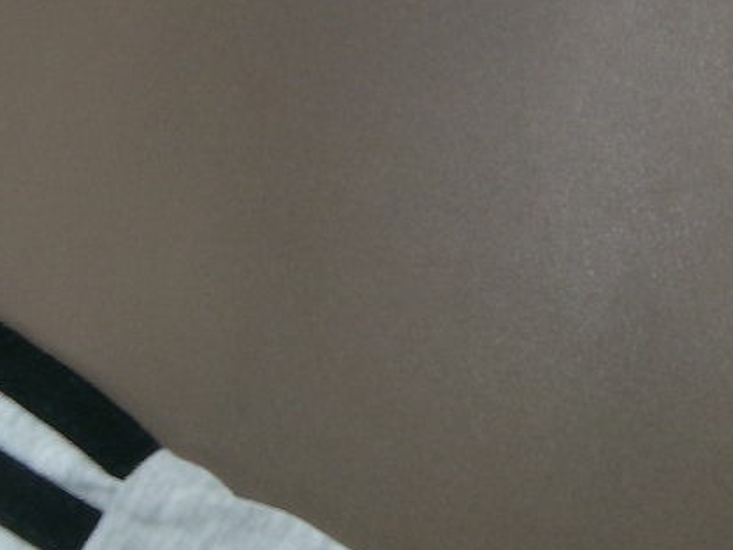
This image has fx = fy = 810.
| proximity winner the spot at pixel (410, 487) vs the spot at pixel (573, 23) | The spot at pixel (410, 487) |
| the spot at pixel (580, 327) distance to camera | 17.4 centimetres |
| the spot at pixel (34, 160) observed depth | 18.4 centimetres |
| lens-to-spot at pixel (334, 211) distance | 18.1 centimetres |
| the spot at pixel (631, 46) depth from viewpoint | 19.3 centimetres |
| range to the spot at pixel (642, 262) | 17.8 centimetres |
